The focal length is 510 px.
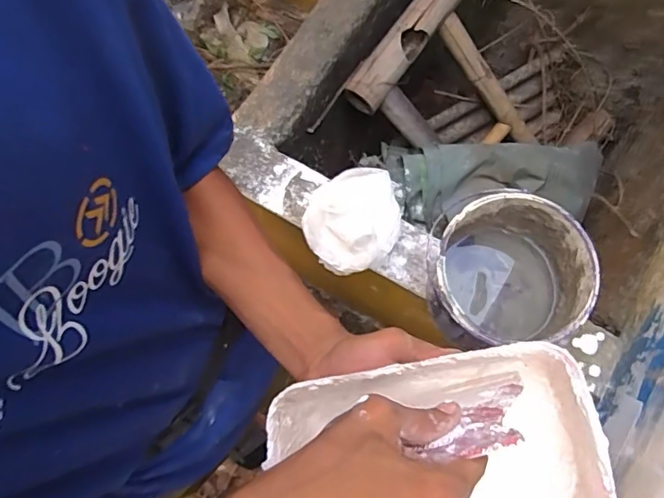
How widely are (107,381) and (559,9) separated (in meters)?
1.27

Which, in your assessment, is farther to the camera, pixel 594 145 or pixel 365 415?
pixel 594 145

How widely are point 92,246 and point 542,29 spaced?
4.307 ft

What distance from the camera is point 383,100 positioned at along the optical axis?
1036mm

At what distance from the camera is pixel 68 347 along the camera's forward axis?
0.31 meters

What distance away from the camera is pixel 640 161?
129.5cm

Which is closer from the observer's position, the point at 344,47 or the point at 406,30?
the point at 344,47

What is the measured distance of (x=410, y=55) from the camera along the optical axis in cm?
104.3

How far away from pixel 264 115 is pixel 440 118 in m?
0.56

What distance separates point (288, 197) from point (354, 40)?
13.30 inches

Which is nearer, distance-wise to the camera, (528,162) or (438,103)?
(528,162)

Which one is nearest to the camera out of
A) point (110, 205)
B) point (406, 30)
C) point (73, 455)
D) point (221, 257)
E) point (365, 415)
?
point (365, 415)

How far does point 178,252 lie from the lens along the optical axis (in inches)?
15.92

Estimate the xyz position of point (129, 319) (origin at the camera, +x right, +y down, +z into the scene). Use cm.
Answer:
(-14.3, 4.9, 37.2)

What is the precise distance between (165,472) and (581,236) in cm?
53.0

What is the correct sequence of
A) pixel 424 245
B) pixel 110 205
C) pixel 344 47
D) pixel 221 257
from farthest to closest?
1. pixel 344 47
2. pixel 424 245
3. pixel 221 257
4. pixel 110 205

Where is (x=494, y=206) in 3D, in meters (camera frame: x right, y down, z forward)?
(0.205, -0.054, 0.632)

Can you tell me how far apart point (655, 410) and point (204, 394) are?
1.633ft

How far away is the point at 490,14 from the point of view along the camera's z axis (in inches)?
53.22

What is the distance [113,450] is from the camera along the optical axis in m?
0.40

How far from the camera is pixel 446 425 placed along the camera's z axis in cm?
28.2

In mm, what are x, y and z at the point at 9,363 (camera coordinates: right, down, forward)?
(-166, 59, 275)

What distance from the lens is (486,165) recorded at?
1.05 m
